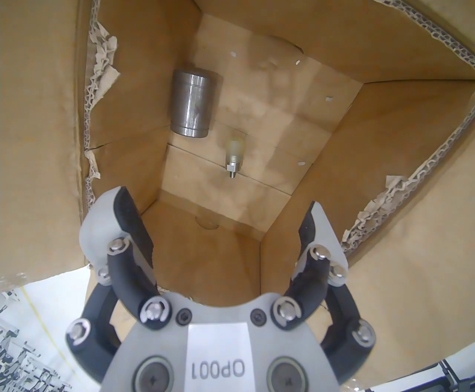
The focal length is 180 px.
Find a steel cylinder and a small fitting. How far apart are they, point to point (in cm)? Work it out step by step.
Steel cylinder: at (193, 103), depth ≈ 20.6 cm
Small fitting: at (234, 153), depth ≈ 25.9 cm
Gap across the image ≈ 7.0 cm
Depth gap = 25.9 - 20.6 = 5.3 cm
Distance = sqrt(gap across the image^2 + depth gap^2) = sqrt(7.0^2 + 5.3^2) = 8.8 cm
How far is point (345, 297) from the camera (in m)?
0.080
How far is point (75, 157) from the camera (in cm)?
13.6
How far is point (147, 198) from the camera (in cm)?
28.8
